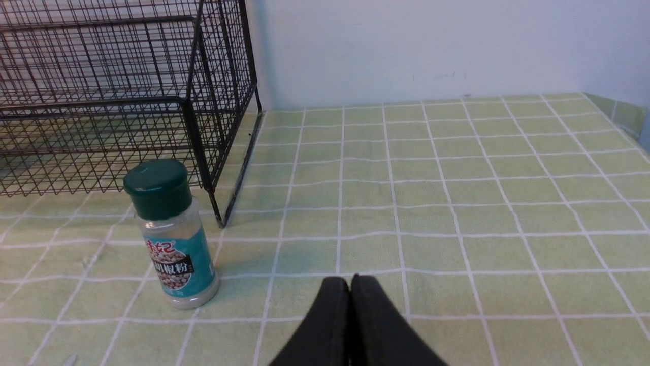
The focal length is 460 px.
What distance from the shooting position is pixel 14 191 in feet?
1.511

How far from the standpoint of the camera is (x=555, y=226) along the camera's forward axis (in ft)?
1.231

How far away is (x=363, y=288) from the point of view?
105 mm

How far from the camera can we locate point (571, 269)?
0.335 meters

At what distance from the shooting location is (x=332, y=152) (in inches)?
19.41

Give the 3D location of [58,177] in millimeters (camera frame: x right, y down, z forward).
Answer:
(-284, -14, 475)

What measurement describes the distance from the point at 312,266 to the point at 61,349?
0.574ft

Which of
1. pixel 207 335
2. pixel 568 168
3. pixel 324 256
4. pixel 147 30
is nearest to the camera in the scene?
pixel 207 335

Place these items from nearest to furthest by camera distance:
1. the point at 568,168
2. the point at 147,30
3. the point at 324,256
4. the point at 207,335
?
the point at 207,335 < the point at 324,256 < the point at 568,168 < the point at 147,30

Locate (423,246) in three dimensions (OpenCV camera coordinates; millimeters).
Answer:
(70, 44, 362)

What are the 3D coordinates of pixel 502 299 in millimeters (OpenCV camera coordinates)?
(114, 74, 316)

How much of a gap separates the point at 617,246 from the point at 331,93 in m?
0.363

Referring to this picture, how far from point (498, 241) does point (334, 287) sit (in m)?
0.289

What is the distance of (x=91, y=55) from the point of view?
1.853ft

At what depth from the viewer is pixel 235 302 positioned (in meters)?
0.327

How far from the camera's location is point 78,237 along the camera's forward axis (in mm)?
397

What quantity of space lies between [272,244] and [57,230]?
195mm

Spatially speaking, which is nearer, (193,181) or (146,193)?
(146,193)

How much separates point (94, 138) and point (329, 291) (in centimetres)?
53.3

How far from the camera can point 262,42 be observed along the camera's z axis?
0.550m

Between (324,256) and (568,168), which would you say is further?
(568,168)

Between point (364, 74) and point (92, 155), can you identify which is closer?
point (92, 155)
